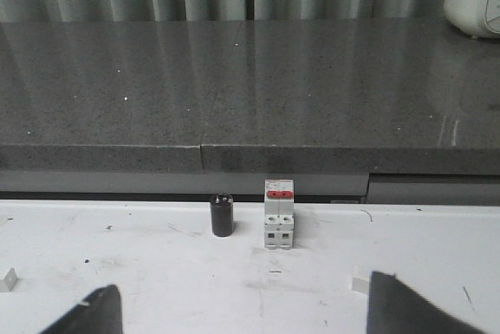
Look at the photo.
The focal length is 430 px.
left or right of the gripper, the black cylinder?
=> Left!
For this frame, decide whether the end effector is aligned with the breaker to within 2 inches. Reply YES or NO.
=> NO.
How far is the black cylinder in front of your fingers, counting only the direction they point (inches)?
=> Roughly 15.6 inches ahead of the tips.
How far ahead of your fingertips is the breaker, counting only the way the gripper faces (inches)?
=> Around 14.9 inches forward.
